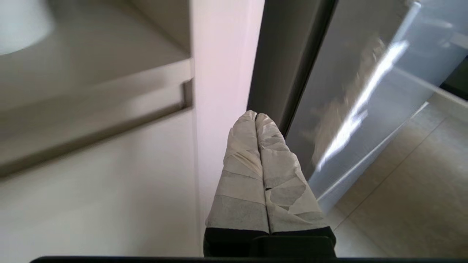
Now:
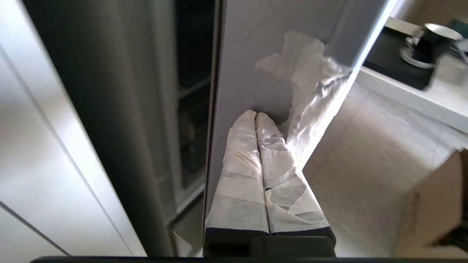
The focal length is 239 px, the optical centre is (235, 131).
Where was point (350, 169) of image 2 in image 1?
[408, 199]
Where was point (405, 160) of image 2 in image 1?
out of view
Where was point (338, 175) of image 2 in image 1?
[394, 202]
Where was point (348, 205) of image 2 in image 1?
[401, 235]
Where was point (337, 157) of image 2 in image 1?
[395, 184]
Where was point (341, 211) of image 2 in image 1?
[392, 240]
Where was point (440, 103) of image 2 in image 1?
out of view
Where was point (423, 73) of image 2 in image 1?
out of view
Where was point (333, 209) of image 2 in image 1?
[383, 236]
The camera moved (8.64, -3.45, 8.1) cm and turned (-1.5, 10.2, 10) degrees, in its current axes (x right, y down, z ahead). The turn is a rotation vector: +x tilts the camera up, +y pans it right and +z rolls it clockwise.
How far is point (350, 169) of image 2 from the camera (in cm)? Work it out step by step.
Same point in image 1: (408, 199)
Lens distortion: small
Corrected for the turn = (408, 199) rotated by (1.5, -10.2, -10) degrees = (357, 161)
Shift in y = 161 − 169 = -8 px, too small to triangulate
Depth ≈ 149.0 cm
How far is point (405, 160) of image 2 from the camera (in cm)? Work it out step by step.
Same point in image 1: out of view, so can't triangulate
Depth ≈ 153.1 cm
